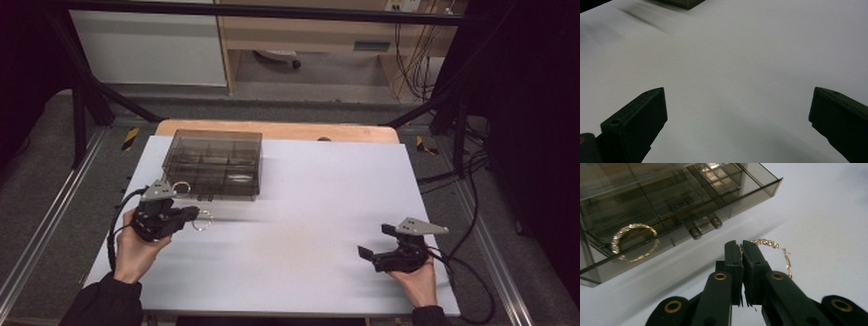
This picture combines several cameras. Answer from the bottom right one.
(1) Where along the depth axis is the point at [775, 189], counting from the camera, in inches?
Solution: Around 7.5 in
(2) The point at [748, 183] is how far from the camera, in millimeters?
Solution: Around 226 mm
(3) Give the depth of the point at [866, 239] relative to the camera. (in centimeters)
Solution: Around 26.3 cm
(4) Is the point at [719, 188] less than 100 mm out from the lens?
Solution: No
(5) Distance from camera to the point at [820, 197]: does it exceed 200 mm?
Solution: Yes
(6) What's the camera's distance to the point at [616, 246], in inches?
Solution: Around 5.7 in
